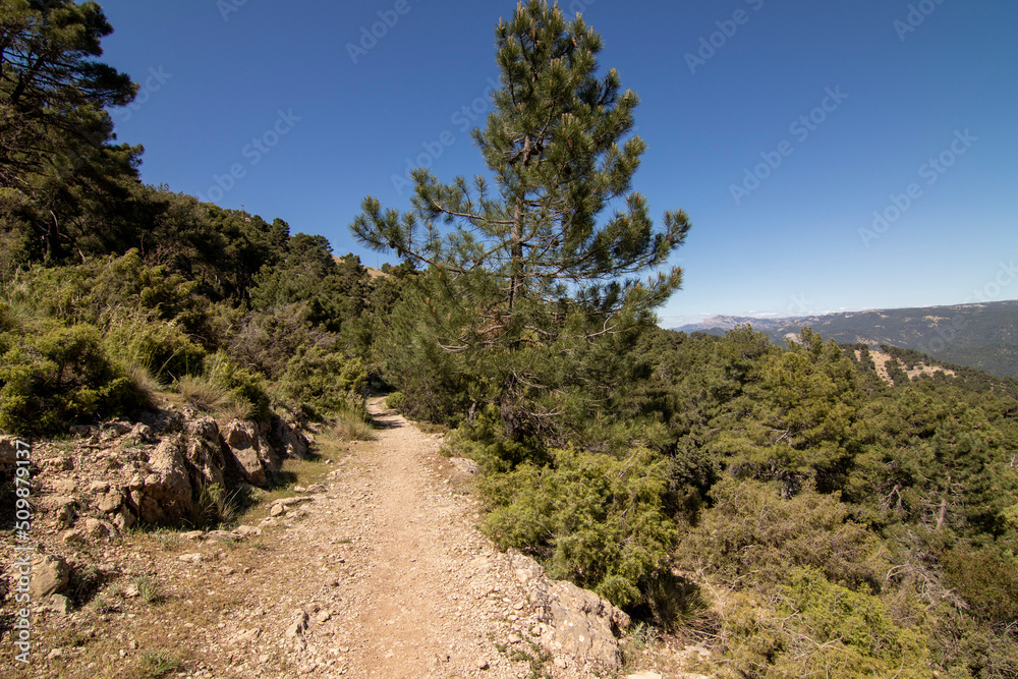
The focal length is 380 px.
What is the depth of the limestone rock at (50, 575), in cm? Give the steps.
Endpoints: (48, 557), (48, 595)
Actual span ≈ 26.2 cm
Apparent span = 595 - 557 = 38 px
Distance from the camera = focal length · actual span / apparent span = 380 · 26.2 / 38 = 262.0 cm
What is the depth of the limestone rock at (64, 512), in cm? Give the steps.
Endpoints: (64, 496), (64, 527)
Actual span ≈ 25.6 cm
Apparent span = 527 - 496 = 31 px
Distance from the camera = focal length · actual span / apparent span = 380 · 25.6 / 31 = 313.8 cm
